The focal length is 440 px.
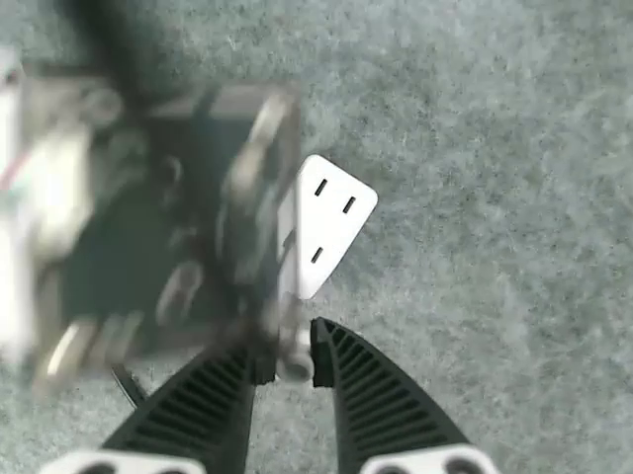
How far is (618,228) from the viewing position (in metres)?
0.188

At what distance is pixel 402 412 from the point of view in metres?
0.088

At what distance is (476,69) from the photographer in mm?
174

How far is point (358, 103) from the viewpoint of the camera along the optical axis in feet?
0.575

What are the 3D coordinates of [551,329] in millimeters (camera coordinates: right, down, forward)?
(99, 41, 197)

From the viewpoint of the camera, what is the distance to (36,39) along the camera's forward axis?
0.168 meters

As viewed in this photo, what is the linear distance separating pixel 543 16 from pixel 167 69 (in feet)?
0.475

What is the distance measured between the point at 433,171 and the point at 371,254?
0.140 feet

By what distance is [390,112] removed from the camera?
0.176 meters

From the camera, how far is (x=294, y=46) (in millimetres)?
171

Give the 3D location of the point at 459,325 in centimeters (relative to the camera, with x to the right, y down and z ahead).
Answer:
(5.9, 3.9, 19.6)

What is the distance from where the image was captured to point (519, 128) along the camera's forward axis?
17.9cm

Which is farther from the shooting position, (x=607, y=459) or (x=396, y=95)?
(x=607, y=459)

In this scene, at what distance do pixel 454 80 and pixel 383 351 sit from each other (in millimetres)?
117

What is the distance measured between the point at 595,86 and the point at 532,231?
0.202 ft

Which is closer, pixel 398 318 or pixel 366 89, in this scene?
pixel 366 89

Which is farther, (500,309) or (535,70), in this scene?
(500,309)

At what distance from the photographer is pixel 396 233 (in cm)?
18.7

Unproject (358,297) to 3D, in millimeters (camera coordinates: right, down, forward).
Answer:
(14, 26, 193)

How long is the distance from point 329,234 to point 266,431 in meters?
0.097

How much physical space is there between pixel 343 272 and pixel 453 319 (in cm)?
5.3
